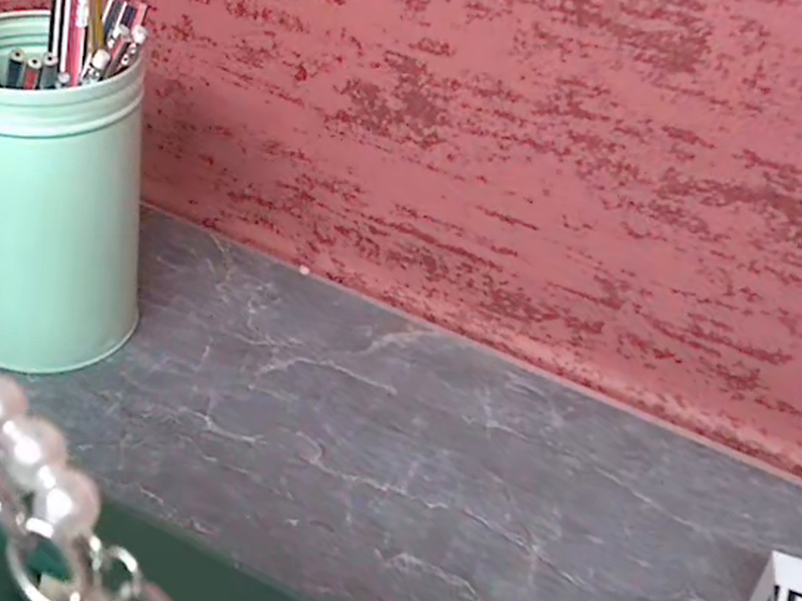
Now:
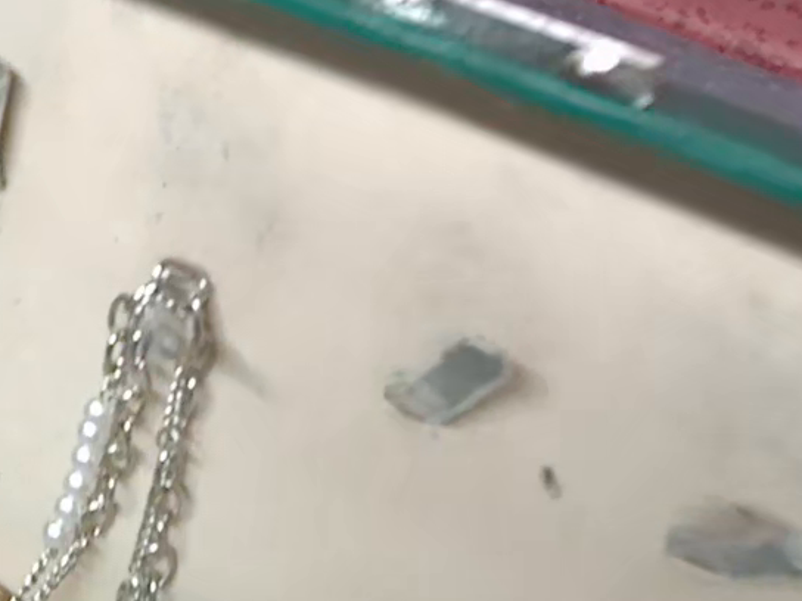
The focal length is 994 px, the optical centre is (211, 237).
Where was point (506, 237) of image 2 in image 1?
out of view
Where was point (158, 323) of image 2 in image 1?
out of view
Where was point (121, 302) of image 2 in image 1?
out of view
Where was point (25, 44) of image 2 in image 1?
out of view
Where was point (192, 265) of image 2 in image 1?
out of view
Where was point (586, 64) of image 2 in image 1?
out of view
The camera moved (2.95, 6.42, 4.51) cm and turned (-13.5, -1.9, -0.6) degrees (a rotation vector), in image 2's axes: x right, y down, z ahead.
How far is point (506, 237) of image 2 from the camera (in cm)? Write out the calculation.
Same point in image 1: out of view, so can't triangulate
Depth ≈ 12.7 cm
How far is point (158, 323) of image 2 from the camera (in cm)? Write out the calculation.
Same point in image 1: out of view, so can't triangulate
Depth ≈ 15.6 cm
